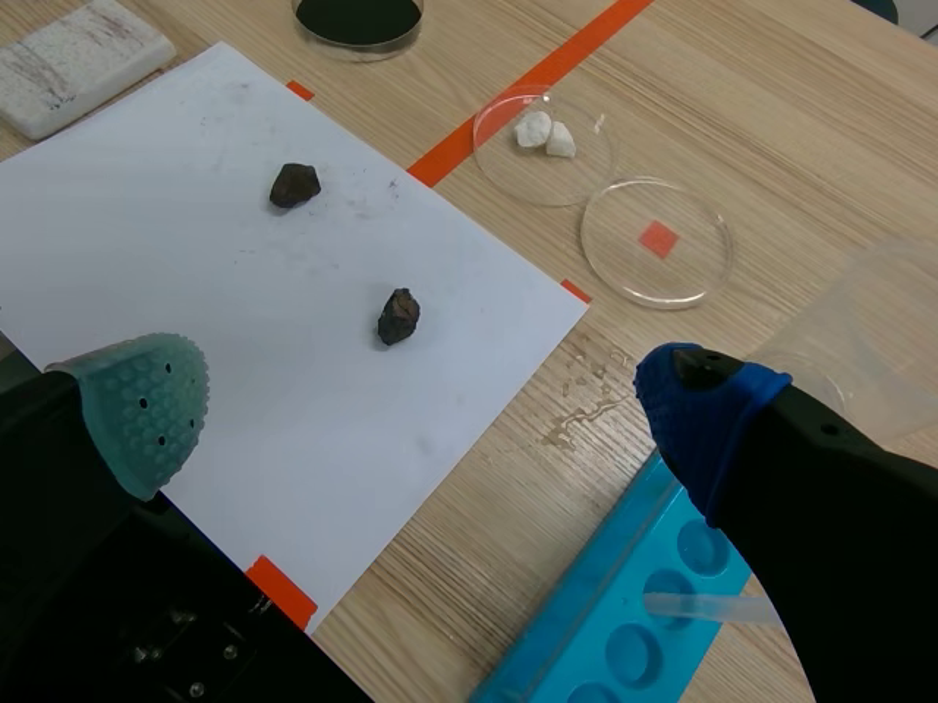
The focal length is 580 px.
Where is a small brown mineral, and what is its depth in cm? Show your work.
Location: (399, 318)
Edges: (388, 345), (410, 294)
Span in pixels = sqrt((410 - 388)**2 + (345 - 294)**2) = 56 px
Real span ~ 2.8 cm
Depth = focal length * real span / span in pixels = 580 * 2.8 / 56 = 29.0 cm
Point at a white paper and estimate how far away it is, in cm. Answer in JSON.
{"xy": [141, 227], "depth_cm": 30.8}
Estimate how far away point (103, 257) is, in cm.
29.8
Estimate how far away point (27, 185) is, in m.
0.310
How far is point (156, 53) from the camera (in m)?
0.346
